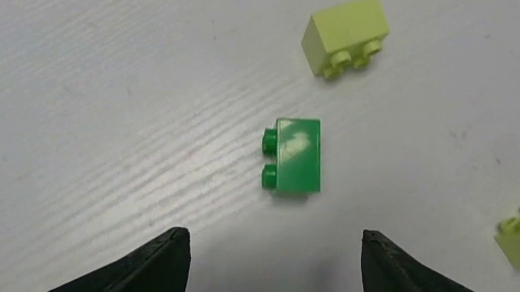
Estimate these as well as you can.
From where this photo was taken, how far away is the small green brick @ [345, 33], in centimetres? Maybe 19.1cm.
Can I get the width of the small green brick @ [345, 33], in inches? 1.7in, roughly.
